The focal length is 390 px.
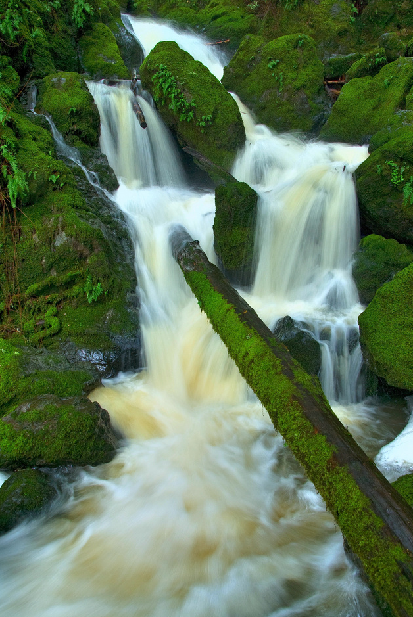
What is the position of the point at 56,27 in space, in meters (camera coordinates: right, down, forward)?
(-3.69, -6.94, 9.97)

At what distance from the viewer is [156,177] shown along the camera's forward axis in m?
9.68

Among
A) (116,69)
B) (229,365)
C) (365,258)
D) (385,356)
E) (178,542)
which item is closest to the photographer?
(178,542)

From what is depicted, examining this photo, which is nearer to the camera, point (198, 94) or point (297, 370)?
point (297, 370)

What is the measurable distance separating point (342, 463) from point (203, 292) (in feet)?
10.3

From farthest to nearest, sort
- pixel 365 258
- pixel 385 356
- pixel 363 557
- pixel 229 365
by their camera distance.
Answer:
pixel 365 258, pixel 229 365, pixel 385 356, pixel 363 557

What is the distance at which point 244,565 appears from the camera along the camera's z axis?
3073 mm

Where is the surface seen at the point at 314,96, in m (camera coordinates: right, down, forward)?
(3.02, -5.90, 11.13)

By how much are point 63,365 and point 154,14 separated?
1754 cm

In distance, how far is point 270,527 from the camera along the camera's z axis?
3508 mm

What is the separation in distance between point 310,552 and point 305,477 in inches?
38.3

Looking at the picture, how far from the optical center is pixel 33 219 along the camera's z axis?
609 centimetres

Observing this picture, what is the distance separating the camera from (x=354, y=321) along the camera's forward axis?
21.1 feet

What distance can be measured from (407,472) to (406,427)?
883 mm

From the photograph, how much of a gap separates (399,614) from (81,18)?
13180 millimetres

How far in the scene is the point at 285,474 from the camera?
421 cm

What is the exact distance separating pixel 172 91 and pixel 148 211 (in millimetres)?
3336

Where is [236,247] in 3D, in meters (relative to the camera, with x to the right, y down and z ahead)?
(0.56, -1.14, 7.43)

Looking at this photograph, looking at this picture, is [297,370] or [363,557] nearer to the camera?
[363,557]

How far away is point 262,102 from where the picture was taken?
11.6 metres

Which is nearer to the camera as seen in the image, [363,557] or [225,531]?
[363,557]

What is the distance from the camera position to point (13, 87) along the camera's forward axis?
297 inches

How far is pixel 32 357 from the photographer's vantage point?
4.96m
